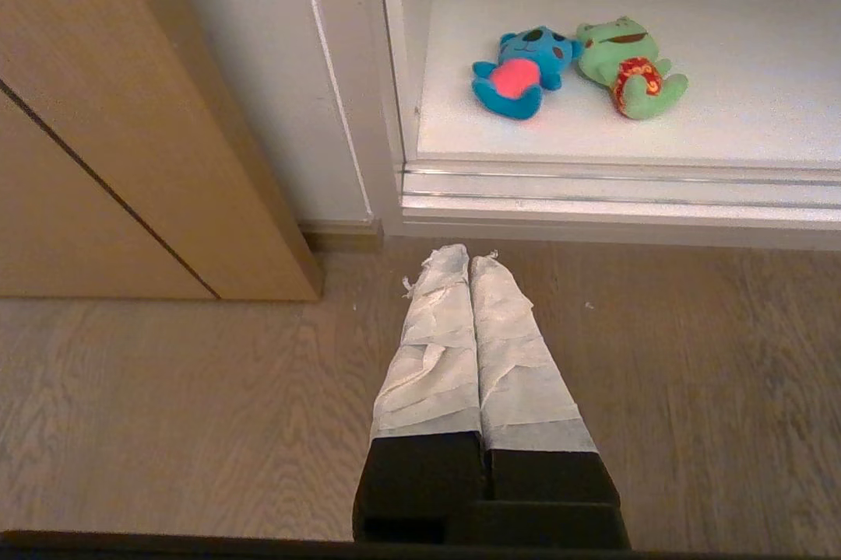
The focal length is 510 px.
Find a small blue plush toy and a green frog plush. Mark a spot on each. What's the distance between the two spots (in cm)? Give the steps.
Small blue plush toy: pixel (537, 51), depth ≈ 79.4 cm
Green frog plush: pixel (617, 61), depth ≈ 79.4 cm
Difference across the image ≈ 12.9 cm
Depth difference = 79.4 - 79.4 = 0.0 cm
Total distance = √(difference across the image² + depth difference²) = √(12.9² + 0.0²) = 12.9 cm
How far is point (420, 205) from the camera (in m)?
0.803
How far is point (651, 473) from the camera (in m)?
0.679
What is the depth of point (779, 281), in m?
0.787
